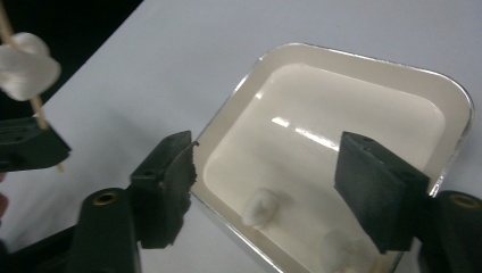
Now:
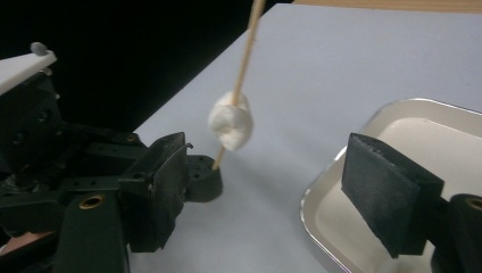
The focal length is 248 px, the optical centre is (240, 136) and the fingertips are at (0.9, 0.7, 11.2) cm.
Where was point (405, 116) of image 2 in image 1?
[283, 63]
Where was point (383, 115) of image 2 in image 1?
[264, 64]
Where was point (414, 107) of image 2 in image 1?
[290, 53]
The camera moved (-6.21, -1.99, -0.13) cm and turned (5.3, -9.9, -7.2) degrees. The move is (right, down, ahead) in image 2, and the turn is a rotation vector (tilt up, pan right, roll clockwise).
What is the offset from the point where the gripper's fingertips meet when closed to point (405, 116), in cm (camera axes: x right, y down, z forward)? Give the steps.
Match in image 1: (283, 63)
Lens distortion: small
With the camera's turn undone = (283, 63) rotated by (-5.3, 9.9, 7.2) degrees = (335, 93)
Parallax in x = 335 − 405 = -70 px
Pixels from centre = 335 − 240 = 95 px
Depth = (focal length × move right − pixels from centre × move ahead) ÷ parallax = (248 × (-6.21) − 95 × (-0.13)) ÷ (-70) = (-1540.08 − (-12.35)) ÷ (-70) = -1527.73 ÷ (-70) = 21.8 cm
Right of the camera = (x − centre x) × depth ÷ focal length = (405 − 240) × 21.8 ÷ 248 = 14.5 cm
Down from the camera = (y − centre y) × depth ÷ focal length = (116 − 136) × 21.8 ÷ 248 = -1.8 cm
Offset = (right, down, depth) − fingertips = (14.5, -1.8, 21.8) − (0.9, 0.7, 11.2) = (13.6, -2.5, 10.6) cm
Between the fingers? no
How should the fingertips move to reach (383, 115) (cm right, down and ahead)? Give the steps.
Match in image 1: (264, 64)
Lens distortion: small
With the camera's turn undone = (264, 64) rotated by (-5.3, 9.9, 7.2) degrees = (315, 93)
Parallax in x = 315 − 383 = -68 px
Pixels from centre = 315 − 240 = 75 px
Depth = (focal length × move right − pixels from centre × move ahead) ÷ parallax = (248 × (-6.21) − 75 × (-0.13)) ÷ (-68) = (-1540.08 − (-9.75)) ÷ (-68) = -1530.33 ÷ (-68) = 22.5 cm
Right of the camera = (x − centre x) × depth ÷ focal length = (383 − 240) × 22.5 ÷ 248 = 13.0 cm
Down from the camera = (y − centre y) × depth ÷ focal length = (115 − 136) × 22.5 ÷ 248 = -1.9 cm
Offset = (right, down, depth) − fingertips = (13.0, -1.9, 22.5) − (0.9, 0.7, 11.2) = (12.1, -2.6, 11.3) cm
Between the fingers? no
